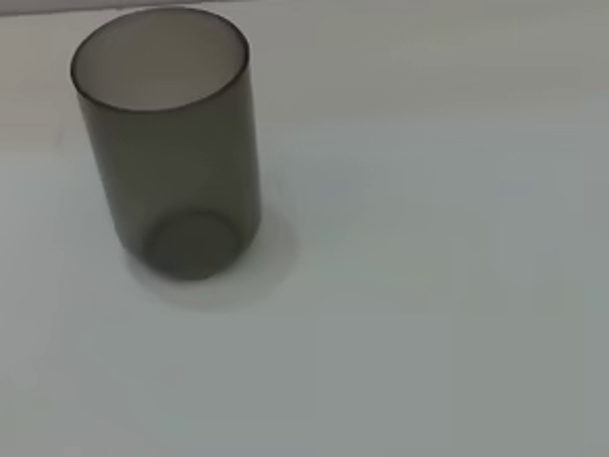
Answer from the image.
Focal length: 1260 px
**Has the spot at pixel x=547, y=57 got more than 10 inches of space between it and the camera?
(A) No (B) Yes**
(B) Yes

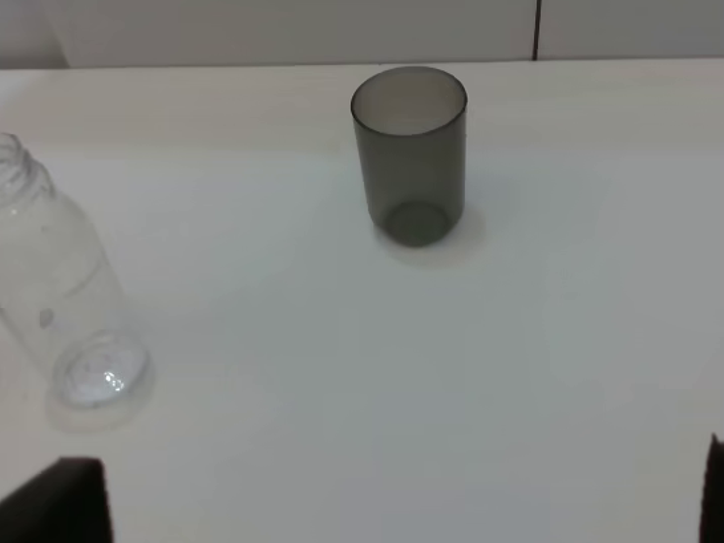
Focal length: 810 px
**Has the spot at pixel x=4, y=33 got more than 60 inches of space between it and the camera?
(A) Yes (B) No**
(B) No

